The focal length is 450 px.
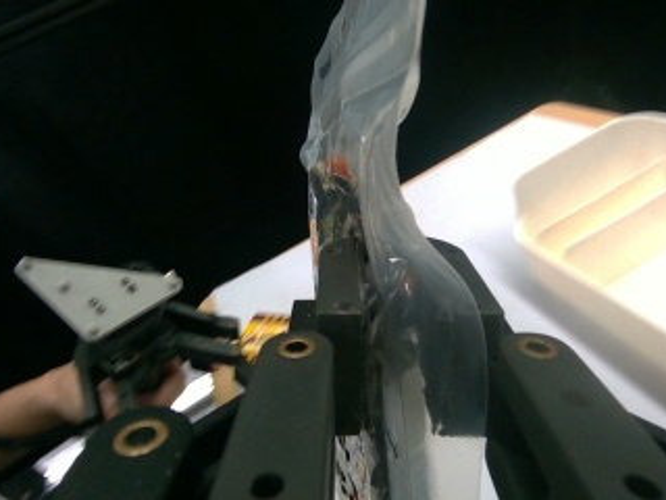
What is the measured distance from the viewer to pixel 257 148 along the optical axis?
1.275 meters

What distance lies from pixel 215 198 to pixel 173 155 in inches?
6.43

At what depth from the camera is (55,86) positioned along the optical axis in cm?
102.9

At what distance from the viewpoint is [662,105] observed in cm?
120.3

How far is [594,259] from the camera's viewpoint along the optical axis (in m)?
0.332

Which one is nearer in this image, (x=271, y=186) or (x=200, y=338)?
(x=200, y=338)

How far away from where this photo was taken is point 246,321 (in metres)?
0.500

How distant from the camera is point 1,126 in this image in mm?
1021

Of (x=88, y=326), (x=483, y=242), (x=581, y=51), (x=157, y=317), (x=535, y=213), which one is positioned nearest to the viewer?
(x=88, y=326)

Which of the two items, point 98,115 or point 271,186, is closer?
point 98,115

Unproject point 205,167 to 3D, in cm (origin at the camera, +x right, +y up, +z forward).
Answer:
(-34.7, 22.4, 124.3)

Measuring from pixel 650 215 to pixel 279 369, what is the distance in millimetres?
362

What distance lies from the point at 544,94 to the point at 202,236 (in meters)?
1.196

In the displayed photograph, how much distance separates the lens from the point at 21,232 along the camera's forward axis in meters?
1.126

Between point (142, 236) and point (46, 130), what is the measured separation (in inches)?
13.22

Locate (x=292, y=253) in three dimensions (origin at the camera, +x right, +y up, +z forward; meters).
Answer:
(-0.050, -0.004, 0.571)

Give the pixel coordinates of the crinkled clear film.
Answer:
[398,303]

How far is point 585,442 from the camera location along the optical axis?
0.168 feet
